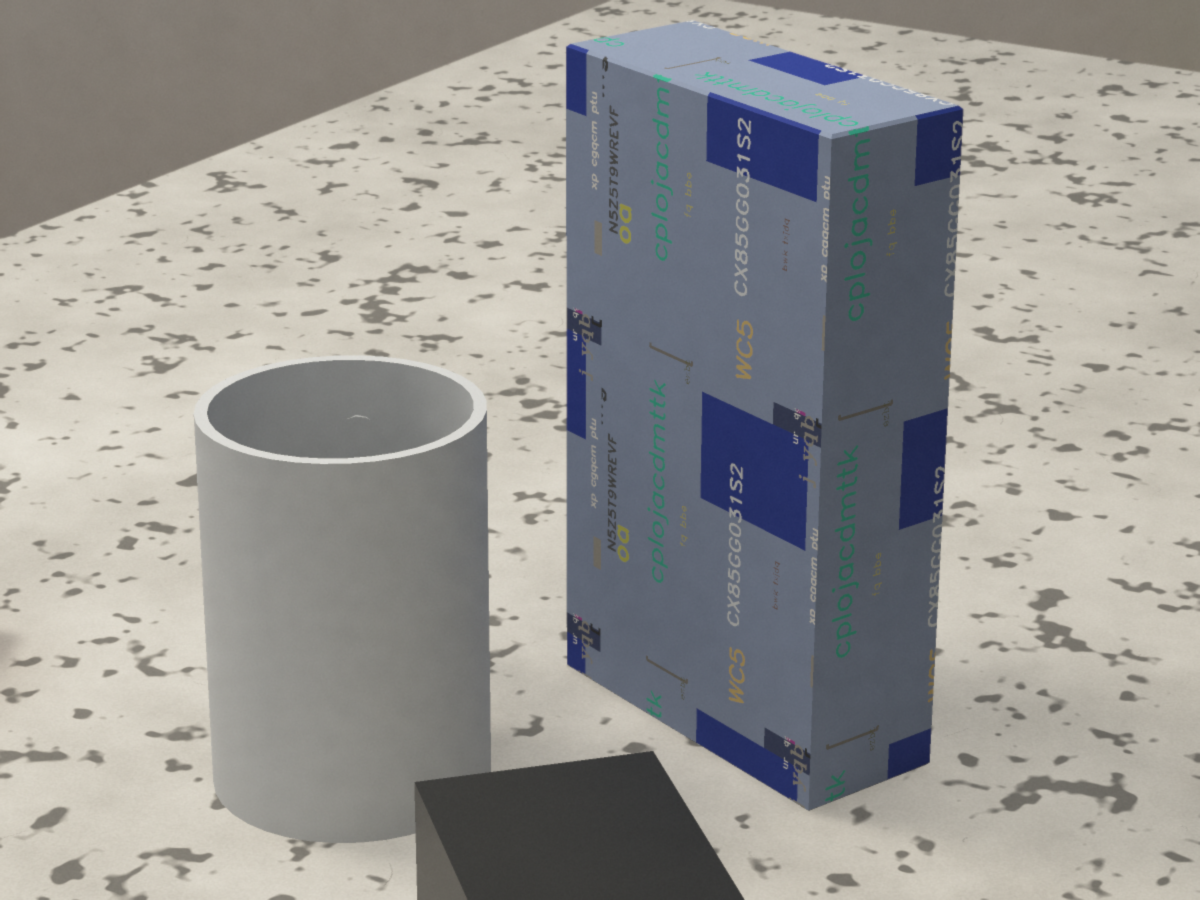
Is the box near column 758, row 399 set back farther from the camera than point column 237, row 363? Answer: Nope.
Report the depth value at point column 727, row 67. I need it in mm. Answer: 691 mm.
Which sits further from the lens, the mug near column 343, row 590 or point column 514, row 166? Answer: Point column 514, row 166.
